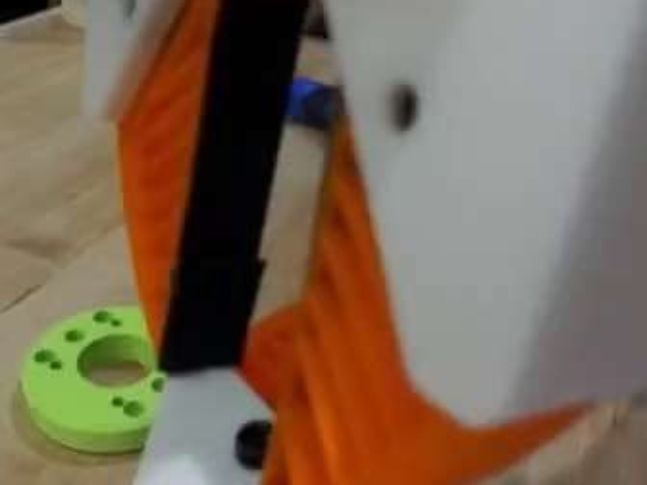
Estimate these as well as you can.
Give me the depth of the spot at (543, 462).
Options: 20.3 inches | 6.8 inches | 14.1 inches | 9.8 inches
14.1 inches

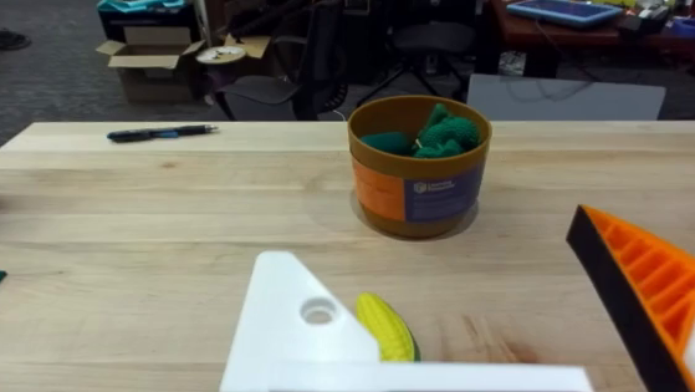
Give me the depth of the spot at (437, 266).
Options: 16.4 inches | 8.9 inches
16.4 inches

